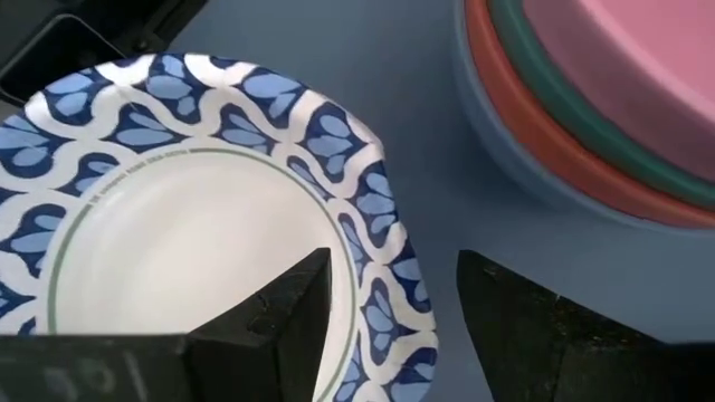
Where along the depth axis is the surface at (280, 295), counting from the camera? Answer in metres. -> 0.074 m
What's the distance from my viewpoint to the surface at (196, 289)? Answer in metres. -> 0.158 m
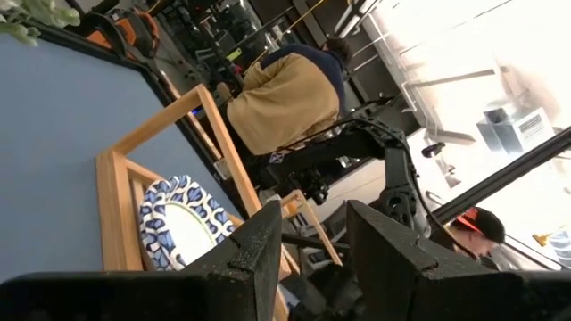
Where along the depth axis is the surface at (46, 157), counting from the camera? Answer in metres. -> 0.294 m
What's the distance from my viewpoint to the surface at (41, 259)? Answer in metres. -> 0.234 m
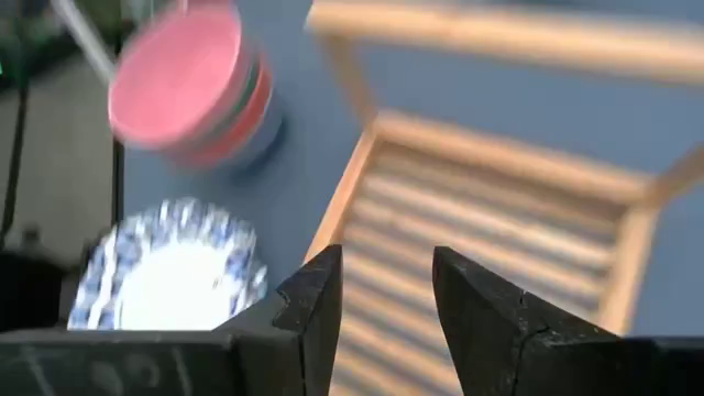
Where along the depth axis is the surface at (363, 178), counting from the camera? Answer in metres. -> 0.350 m
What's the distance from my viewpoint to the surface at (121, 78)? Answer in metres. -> 0.360 m
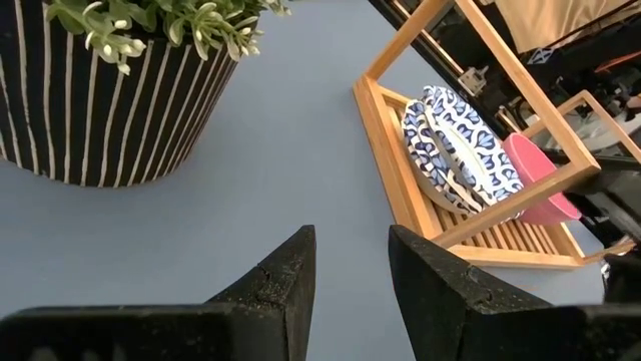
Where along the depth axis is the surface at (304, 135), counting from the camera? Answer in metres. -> 0.330 m
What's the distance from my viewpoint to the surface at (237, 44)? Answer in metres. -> 0.121 m
